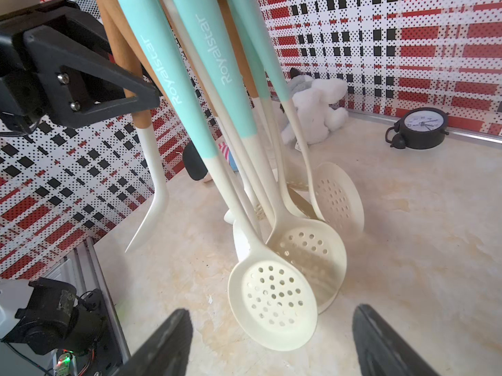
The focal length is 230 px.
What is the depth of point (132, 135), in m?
0.673
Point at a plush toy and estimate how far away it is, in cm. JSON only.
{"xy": [314, 93], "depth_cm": 54.7}
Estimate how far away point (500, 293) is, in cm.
30.9
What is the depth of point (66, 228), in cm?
64.2
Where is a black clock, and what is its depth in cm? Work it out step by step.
Position in the image: (419, 129)
Edge pixels: (389, 128), (445, 128)
Apparent size = 445 − 389 = 56 px
Physical size ≈ 11.6 cm
Distance from the camera = focal length × physical size / apparent size = 230 × 11.6 / 56 = 47.6 cm
